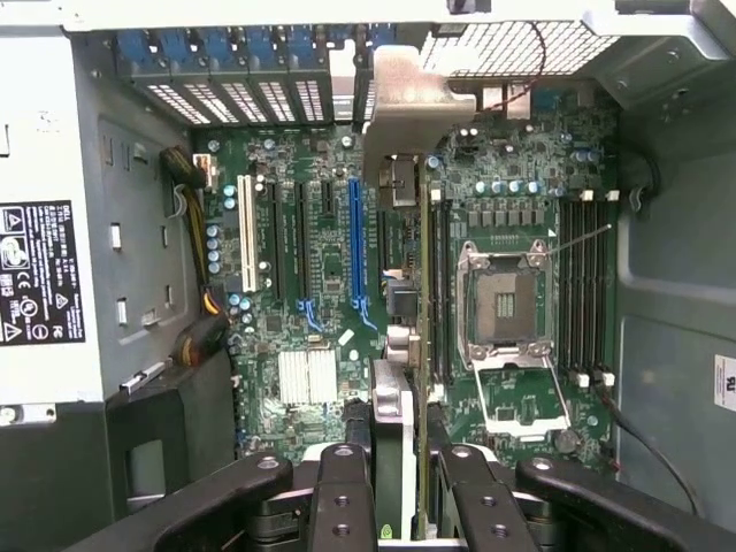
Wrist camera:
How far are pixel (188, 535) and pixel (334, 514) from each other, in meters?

0.026m

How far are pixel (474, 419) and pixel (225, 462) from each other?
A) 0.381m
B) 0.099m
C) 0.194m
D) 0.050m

C

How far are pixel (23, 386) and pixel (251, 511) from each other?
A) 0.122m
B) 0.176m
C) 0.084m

B

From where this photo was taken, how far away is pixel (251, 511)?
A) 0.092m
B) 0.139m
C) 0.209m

A

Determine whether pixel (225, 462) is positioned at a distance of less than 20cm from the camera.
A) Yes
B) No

B

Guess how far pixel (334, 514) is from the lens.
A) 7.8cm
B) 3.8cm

A

